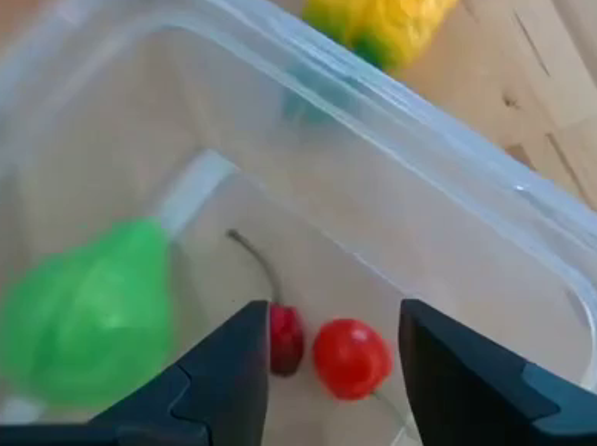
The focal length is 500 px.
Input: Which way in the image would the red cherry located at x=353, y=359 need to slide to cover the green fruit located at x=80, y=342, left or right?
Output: Left.
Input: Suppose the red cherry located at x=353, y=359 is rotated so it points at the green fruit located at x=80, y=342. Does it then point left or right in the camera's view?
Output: Left.
